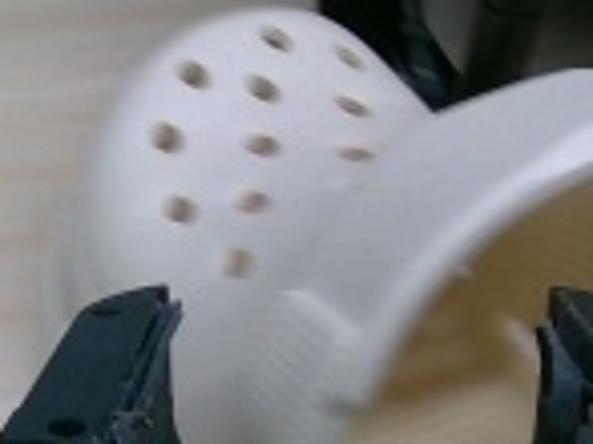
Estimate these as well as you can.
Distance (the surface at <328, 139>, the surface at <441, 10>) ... 19.2 centimeters
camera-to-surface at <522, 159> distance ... 11.2 centimeters
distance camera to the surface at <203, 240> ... 18.4 centimeters
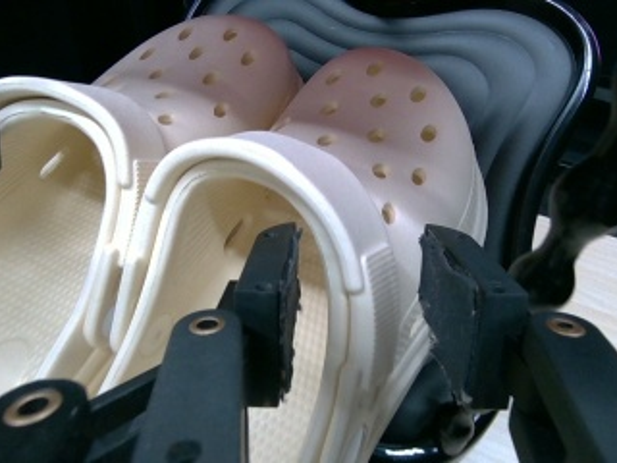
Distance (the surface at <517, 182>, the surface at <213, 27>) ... 17.9 centimeters
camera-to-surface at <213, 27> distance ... 21.0 centimeters
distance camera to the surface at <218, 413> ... 5.2 centimeters
